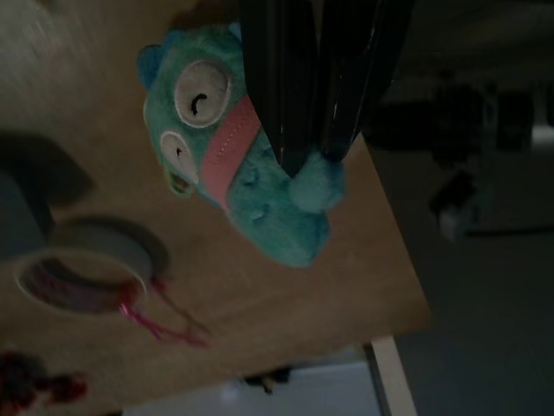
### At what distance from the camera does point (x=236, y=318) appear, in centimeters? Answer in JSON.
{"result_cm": 36.7}

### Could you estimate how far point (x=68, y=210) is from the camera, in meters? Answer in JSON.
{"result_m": 0.223}

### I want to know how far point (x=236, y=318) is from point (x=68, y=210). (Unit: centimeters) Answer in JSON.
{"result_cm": 20.6}

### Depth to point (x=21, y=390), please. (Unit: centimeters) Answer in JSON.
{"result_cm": 39.9}

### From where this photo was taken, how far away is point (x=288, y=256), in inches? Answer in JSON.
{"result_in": 4.9}

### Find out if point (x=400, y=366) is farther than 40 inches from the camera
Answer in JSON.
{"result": false}

